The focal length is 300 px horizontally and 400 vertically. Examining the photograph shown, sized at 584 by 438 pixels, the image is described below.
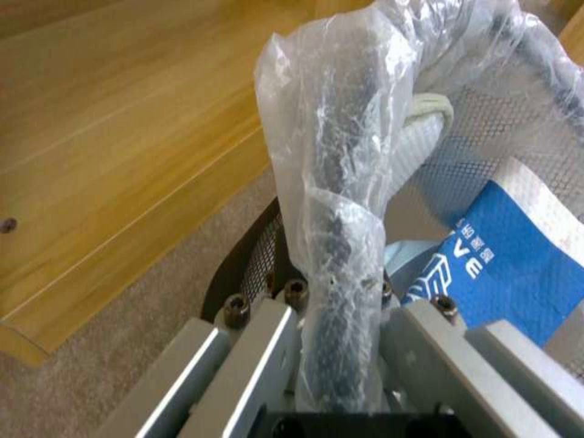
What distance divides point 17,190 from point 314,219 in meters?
0.364

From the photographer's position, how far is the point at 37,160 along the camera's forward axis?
326mm

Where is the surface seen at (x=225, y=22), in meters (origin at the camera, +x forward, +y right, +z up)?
(0.515, -0.116, 0.260)

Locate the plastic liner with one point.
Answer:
[340,151]

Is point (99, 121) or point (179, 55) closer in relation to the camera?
point (99, 121)

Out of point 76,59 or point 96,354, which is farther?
point 76,59

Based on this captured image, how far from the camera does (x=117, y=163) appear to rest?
0.346 meters

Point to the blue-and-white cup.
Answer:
(504,257)

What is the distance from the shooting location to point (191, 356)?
0.079 metres

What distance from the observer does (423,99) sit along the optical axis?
14.0 cm

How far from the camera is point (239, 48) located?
0.489m

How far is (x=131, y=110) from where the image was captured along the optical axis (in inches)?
15.11

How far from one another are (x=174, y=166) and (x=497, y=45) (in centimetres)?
32.8

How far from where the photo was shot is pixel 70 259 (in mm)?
291

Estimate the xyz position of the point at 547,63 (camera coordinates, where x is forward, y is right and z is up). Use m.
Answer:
(0.134, 0.117, 0.054)

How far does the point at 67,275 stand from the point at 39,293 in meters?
0.024

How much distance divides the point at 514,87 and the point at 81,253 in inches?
14.31

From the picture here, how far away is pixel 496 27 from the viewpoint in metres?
0.130

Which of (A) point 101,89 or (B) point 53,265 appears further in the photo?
(A) point 101,89
